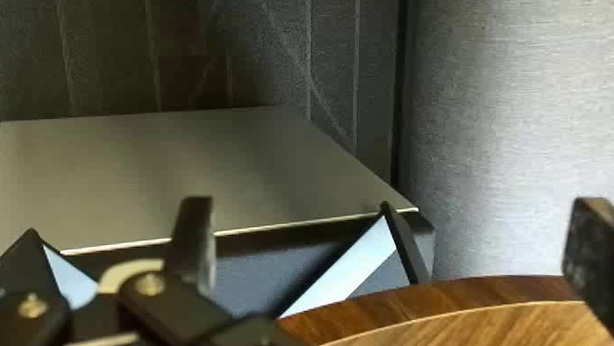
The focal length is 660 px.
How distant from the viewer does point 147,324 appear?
0.105 meters

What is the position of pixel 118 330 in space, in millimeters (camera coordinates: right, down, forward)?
(-32, 27, 111)

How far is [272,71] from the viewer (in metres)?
1.294

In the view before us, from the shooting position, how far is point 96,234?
73.3cm

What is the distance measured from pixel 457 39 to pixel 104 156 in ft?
2.035

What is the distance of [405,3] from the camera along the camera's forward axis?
1325 mm

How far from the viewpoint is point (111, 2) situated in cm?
114.0

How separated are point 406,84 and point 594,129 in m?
0.362

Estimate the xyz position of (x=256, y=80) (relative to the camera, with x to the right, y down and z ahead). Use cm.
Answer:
(-10.0, -18.5, 129.0)

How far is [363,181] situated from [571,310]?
24.48 inches

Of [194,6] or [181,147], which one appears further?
[194,6]

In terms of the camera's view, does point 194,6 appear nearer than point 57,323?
No

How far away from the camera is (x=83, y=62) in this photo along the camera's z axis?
1.162 meters

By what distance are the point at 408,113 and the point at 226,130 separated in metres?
0.396

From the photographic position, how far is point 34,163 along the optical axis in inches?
37.08

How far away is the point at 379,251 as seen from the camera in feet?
2.631

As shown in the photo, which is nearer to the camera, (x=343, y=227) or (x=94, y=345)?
(x=94, y=345)

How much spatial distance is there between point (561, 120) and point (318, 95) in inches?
18.29

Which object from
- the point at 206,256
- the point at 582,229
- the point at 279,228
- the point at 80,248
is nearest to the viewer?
the point at 206,256

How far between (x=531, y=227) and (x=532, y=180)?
0.293 feet

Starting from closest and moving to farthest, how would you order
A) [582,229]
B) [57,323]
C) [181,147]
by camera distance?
[57,323] < [582,229] < [181,147]

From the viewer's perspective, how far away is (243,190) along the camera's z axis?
0.879m

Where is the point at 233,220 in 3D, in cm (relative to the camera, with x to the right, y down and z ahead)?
(-8.9, 5.7, 79.1)
